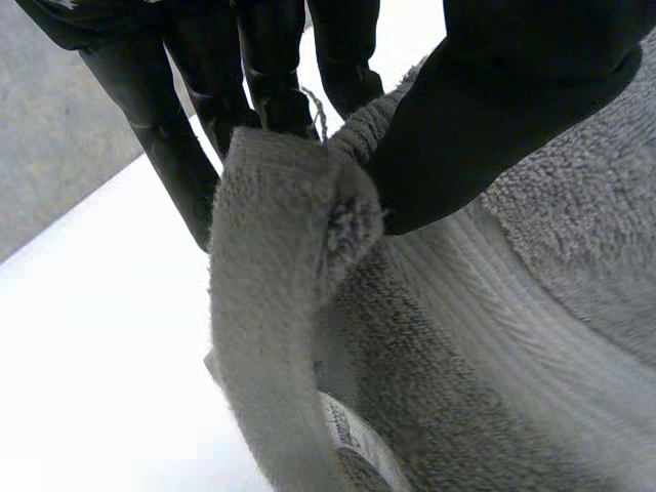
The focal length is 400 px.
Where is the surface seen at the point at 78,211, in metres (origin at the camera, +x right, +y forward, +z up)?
(-0.354, 0.563, 0.053)

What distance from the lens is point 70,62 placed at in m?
0.52

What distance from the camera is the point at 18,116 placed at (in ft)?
1.67

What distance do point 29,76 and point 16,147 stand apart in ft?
0.30

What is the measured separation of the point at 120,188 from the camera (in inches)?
22.18

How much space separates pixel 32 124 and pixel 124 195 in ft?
0.47

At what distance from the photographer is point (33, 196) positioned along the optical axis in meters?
0.55

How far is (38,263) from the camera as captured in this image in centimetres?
50.1

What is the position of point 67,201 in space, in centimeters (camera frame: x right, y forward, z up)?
(-37.6, 57.2, 6.9)

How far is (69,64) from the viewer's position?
52.3cm

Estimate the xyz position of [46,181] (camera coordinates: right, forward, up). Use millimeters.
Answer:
(-391, 551, 93)

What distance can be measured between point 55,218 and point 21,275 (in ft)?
0.35

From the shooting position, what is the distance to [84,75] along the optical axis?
53.7 centimetres

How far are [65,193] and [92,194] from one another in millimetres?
35

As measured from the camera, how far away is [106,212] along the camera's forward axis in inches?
20.88

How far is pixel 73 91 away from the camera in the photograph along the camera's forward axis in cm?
53.5

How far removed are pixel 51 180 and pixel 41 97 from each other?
10.9cm
